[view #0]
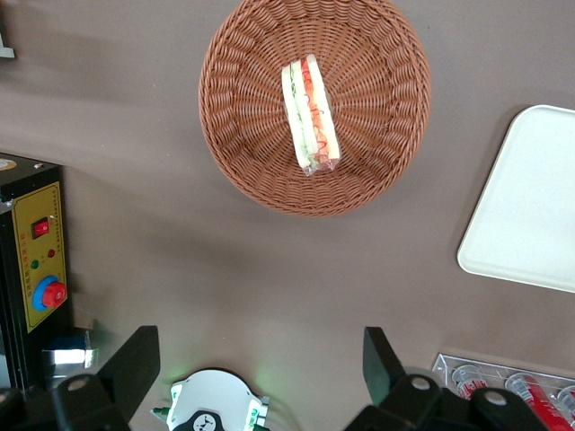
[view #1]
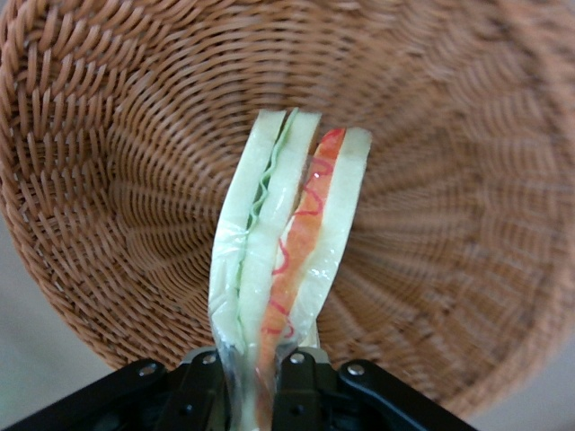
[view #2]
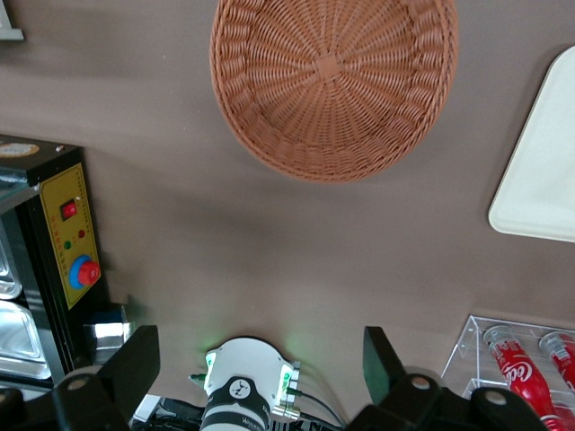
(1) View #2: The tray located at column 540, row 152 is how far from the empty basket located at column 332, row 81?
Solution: 308 millimetres
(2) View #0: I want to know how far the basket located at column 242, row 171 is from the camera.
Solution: 502 millimetres
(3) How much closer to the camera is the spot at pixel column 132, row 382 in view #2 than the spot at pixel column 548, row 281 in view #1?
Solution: 30 millimetres
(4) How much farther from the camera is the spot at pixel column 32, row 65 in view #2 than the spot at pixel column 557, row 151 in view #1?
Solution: 378 millimetres
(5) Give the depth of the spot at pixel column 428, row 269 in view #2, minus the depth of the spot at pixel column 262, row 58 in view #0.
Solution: 134 millimetres
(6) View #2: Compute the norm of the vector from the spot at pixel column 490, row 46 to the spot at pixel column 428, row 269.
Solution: 348 millimetres
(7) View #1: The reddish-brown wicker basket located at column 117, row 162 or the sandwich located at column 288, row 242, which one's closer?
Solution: the sandwich
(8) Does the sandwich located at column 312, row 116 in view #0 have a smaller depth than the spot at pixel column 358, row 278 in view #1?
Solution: no
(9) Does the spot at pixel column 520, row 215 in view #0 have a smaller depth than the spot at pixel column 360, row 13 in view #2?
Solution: no
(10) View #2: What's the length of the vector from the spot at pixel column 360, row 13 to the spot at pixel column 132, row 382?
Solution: 461 millimetres
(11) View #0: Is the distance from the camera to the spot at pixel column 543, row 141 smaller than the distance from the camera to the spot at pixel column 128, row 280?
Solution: yes
